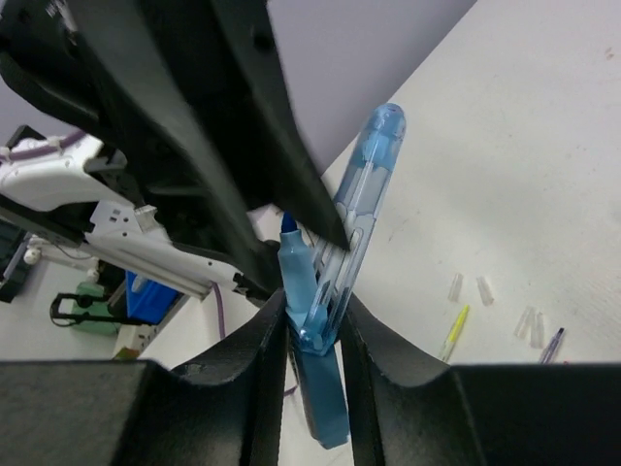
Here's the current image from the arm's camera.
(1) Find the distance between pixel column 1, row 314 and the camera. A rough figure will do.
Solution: 2.28 metres
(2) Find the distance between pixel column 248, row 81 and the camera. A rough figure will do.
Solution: 0.12 metres
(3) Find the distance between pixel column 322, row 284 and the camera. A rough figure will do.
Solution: 0.12 metres
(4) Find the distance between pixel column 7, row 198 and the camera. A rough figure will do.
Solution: 0.38 metres
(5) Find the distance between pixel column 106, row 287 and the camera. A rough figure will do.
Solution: 1.48 metres
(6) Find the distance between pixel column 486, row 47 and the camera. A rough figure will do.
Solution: 0.60 metres
